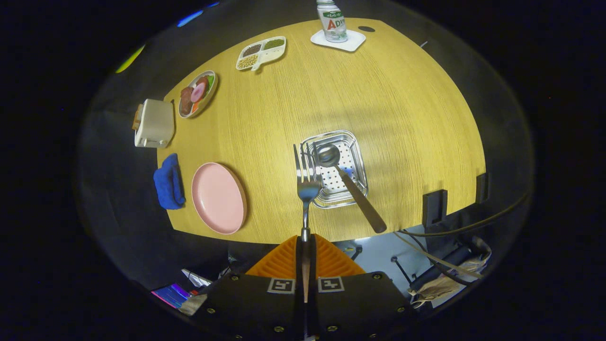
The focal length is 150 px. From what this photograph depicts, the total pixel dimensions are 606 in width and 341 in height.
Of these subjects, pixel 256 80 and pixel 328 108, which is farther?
pixel 256 80

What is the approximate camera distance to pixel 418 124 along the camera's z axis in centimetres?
23.3

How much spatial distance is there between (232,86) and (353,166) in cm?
42.4

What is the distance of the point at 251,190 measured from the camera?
12.90 inches

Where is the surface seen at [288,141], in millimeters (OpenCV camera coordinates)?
(-38, -74, 303)

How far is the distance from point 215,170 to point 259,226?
0.196 m

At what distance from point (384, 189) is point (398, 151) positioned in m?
0.086

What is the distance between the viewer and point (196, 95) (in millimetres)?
339

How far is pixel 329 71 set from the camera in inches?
10.72

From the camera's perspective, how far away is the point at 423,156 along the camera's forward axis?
233 millimetres

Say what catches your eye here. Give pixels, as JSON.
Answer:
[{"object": "wire cutlery holder", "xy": [360, 163]}]

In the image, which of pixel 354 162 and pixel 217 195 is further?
pixel 217 195

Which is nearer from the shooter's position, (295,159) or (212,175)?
(295,159)

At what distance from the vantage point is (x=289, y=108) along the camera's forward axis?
11.85 inches

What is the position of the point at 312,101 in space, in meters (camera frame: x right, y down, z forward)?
(0.011, -0.174, 0.287)

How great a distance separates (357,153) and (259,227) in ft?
0.936

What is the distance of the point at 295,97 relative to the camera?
0.297 m

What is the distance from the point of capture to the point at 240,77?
33.3cm
